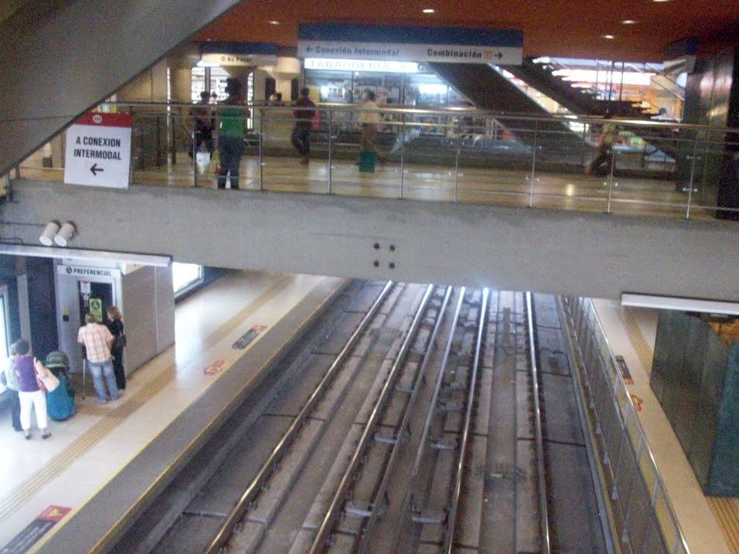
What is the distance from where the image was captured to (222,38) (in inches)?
563

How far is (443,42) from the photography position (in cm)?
1061

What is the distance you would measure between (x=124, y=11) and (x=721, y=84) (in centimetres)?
789

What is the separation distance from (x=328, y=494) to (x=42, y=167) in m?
5.43

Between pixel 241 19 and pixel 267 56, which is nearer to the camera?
pixel 241 19

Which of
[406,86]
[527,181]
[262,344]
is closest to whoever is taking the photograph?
[527,181]

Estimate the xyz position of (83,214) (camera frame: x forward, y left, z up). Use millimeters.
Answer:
(8440, 3141, 687)

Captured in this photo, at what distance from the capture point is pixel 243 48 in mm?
15225

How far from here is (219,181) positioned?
879cm

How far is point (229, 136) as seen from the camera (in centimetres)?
894

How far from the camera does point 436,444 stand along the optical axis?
10.7m

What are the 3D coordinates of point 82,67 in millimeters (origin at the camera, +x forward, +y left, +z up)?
(5978, 2230, 1627)

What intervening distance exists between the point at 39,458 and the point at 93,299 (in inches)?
114

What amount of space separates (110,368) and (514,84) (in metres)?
10.4

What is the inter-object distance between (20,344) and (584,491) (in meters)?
7.08

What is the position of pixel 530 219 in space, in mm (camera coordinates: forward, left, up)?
(7535, -1581, 561)

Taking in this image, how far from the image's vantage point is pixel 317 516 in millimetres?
8677

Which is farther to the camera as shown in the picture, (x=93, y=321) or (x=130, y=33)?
(x=93, y=321)

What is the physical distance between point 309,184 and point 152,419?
12.1 feet

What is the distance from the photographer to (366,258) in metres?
7.91

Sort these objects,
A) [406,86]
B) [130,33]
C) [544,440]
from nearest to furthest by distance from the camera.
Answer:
[130,33], [544,440], [406,86]

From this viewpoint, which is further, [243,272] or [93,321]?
[243,272]

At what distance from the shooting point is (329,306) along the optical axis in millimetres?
17314
